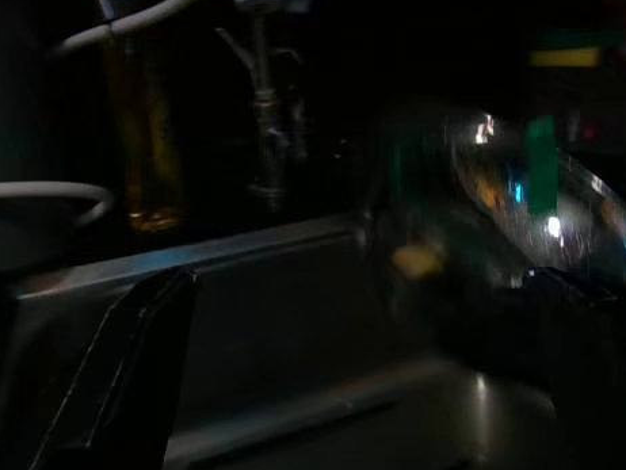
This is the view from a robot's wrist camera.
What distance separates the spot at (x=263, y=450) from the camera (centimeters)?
50.9 centimeters

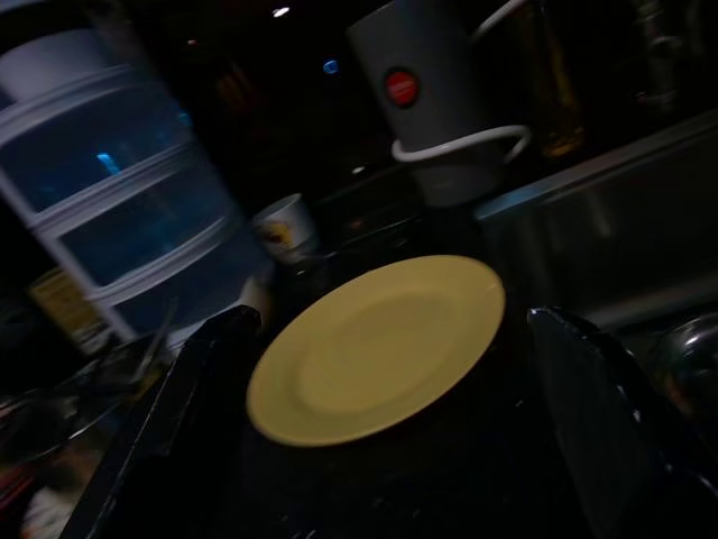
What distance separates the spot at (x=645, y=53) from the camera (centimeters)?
51.0 centimeters

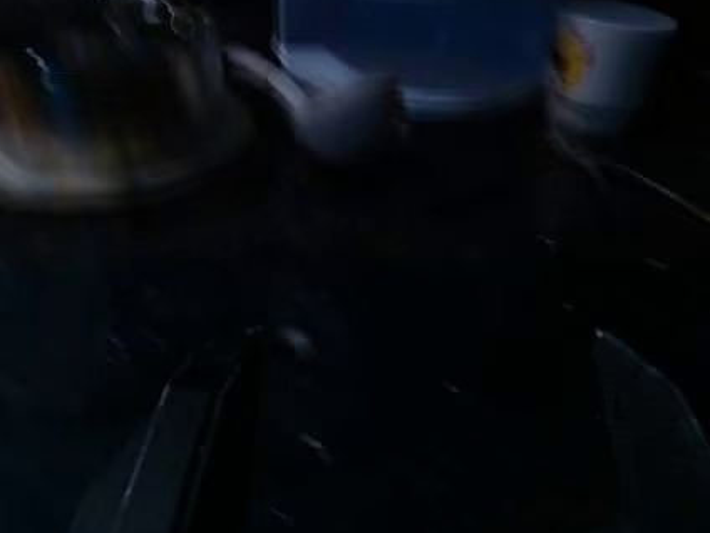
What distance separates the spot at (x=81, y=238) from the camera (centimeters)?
34.0 centimeters

